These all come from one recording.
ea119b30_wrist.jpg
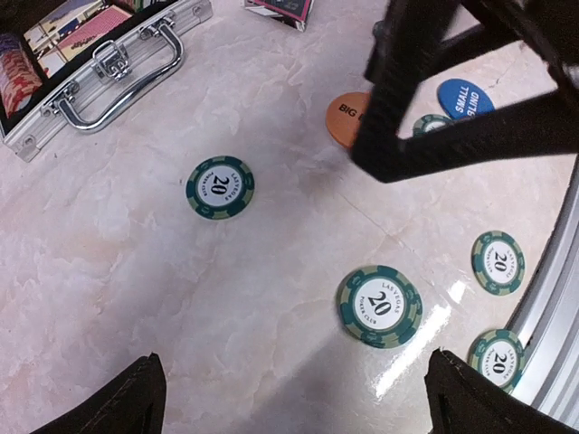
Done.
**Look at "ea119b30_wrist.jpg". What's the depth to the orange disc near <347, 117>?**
0.196 meters

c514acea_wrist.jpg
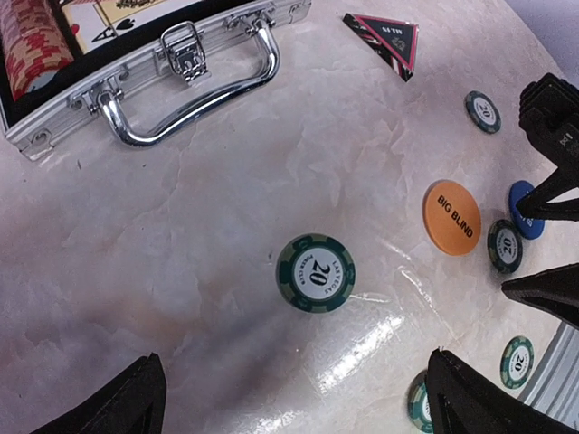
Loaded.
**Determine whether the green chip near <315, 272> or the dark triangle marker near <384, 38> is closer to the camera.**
The green chip

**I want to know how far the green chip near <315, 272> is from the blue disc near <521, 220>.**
0.172 meters

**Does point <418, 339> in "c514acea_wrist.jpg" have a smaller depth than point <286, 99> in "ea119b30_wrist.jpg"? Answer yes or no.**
Yes

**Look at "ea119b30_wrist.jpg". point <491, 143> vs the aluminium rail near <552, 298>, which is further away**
The aluminium rail near <552, 298>

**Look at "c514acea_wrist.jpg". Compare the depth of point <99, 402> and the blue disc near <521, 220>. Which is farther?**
The blue disc near <521, 220>

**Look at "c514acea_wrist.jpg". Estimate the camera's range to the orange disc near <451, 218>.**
0.185 meters

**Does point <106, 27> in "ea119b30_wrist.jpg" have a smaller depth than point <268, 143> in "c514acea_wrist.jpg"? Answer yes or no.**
No

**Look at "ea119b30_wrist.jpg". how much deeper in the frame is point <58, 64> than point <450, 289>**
0.038 meters

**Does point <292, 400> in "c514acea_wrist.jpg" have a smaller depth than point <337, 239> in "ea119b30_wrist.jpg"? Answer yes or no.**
Yes

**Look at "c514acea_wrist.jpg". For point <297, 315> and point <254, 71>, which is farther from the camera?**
Point <254, 71>

